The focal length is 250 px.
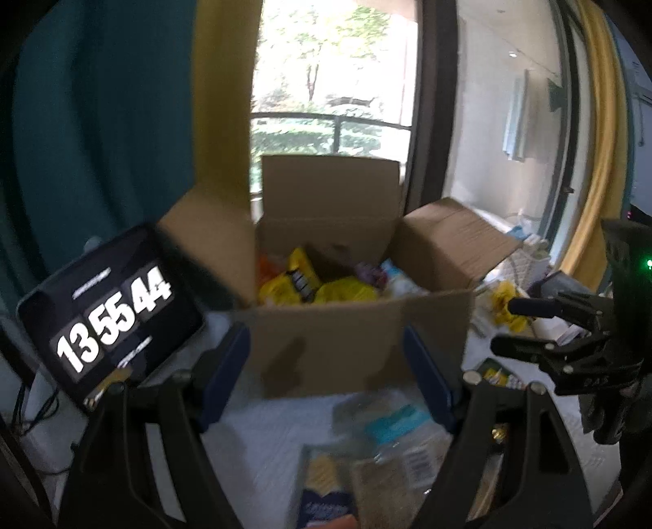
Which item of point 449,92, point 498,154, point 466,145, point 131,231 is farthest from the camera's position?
point 466,145

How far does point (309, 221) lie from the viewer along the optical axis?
0.438 m

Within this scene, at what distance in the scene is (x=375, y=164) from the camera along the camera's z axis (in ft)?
1.445

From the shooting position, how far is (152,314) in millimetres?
274

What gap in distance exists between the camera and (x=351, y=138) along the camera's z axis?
5.838 feet

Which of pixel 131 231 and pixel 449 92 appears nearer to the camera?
pixel 131 231

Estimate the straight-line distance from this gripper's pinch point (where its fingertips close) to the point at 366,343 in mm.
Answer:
129

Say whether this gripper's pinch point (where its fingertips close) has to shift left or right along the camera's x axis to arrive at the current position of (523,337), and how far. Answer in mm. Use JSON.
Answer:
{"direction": "right", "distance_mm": 143}

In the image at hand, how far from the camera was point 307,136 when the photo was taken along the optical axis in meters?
1.667

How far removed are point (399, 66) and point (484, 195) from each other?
4.576ft

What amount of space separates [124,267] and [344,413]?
0.336m

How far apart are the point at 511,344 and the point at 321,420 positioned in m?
0.219

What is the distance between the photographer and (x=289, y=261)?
370mm

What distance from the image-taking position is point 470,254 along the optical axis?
325 mm

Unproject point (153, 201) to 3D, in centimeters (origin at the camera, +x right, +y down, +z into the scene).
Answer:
(-22.2, -8.1, 26.4)

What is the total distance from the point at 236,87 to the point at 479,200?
2.318m

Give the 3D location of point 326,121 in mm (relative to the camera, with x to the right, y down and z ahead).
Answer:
(19, -1050, 1642)

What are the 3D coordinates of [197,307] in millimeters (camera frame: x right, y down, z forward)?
(-186, 65, 332)

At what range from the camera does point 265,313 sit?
21.5 centimetres

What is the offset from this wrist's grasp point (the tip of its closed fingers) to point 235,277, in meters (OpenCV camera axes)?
(-0.083, -0.021, 0.096)

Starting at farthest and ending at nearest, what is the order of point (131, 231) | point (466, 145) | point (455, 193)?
point (455, 193)
point (466, 145)
point (131, 231)

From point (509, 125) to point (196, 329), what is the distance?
2.045 m

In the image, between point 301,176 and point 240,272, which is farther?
point 301,176

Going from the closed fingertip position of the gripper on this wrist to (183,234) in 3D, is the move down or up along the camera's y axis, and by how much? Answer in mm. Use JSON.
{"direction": "up", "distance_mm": 60}

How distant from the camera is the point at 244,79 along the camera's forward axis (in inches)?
9.79

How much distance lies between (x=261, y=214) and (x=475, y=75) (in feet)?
7.270

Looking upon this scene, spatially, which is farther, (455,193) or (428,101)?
(455,193)
